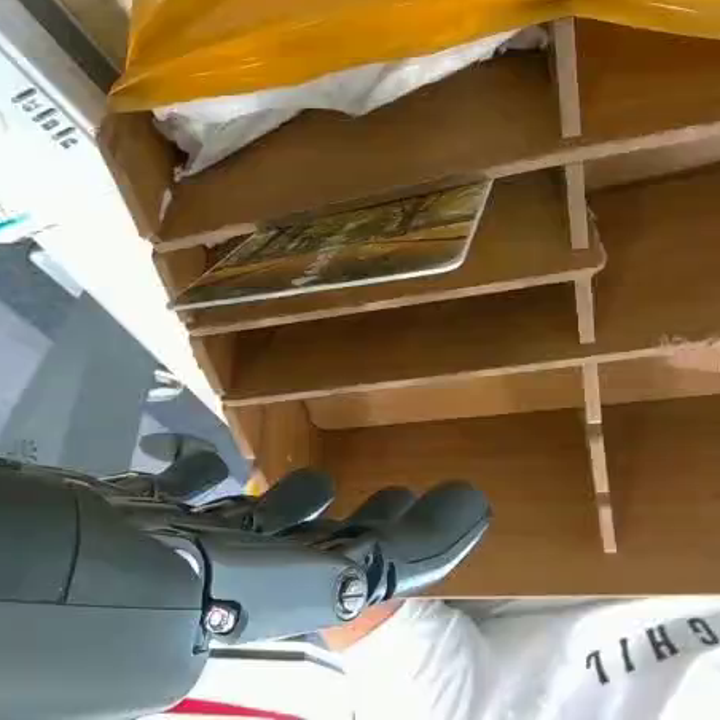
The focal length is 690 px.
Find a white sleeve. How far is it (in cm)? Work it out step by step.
Location: (416, 668)
Endpoints: (343, 660), (493, 660)
Apparent size = 493 − 343 = 150 px
Physical size ≈ 15.2 cm
Distance from the camera = focal length × physical size ÷ apparent size = 690 × 15.2 ÷ 150 = 69.9 cm
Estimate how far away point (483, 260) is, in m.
0.163
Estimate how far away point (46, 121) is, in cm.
21.5
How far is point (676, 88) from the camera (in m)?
0.140
